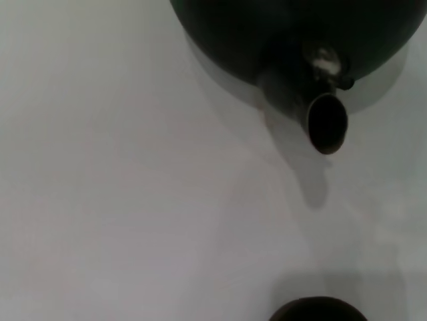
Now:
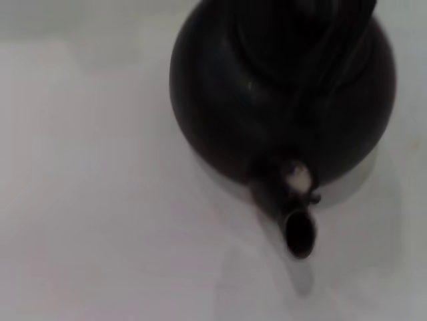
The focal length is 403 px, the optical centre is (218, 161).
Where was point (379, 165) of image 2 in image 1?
[409, 66]
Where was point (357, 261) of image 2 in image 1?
[377, 172]
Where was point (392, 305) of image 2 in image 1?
[414, 220]
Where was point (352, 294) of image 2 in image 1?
[370, 207]
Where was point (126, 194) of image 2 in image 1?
[113, 92]
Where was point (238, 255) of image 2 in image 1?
[243, 163]
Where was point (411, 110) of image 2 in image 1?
out of view
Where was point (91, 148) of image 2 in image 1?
[71, 37]
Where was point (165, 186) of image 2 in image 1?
[159, 84]
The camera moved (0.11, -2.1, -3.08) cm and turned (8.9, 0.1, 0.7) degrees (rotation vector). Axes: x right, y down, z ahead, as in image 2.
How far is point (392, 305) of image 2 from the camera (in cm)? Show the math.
In image 1: (414, 220)
Lens distortion: small
With the camera's turn undone = (414, 220) rotated by (-8.9, -0.1, -0.7) degrees = (421, 283)
Disparity in x = 421 − 392 = 29 px
Pixels from centre = 421 − 218 = 203 px
Depth = (focal length × move right − pixels from centre × move ahead) / disparity = (403 × 0.11 − 203 × (-3.08)) / 29 = (44.33 − (-625.24)) / 29 = 669.57 / 29 = 23.1 cm
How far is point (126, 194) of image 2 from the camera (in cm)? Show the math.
In image 1: (113, 92)
Lens distortion: small
With the camera's turn undone = (113, 92) rotated by (-8.9, -0.1, -0.7) degrees = (113, 157)
Disparity in y = 157 − 194 = -37 px
Pixels from centre = 157 − 161 = -4 px
Depth = (focal length × move down − pixels from centre × move ahead) / disparity = (403 × (-2.1) − (-4) × (-3.08)) / (-37) = (-846.3 − 12.32) / (-37) = -858.62 / (-37) = 23.2 cm
